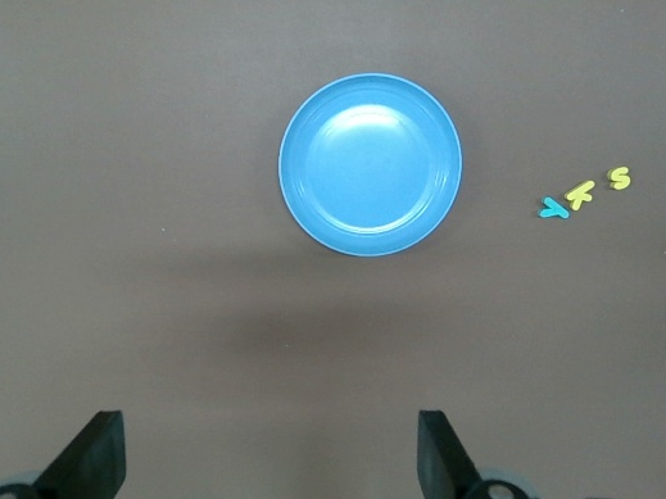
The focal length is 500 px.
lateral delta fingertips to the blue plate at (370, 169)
right by 83 mm
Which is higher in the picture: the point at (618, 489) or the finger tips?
the finger tips
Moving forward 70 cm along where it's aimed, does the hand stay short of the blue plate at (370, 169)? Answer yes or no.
no
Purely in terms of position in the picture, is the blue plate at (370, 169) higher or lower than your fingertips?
higher
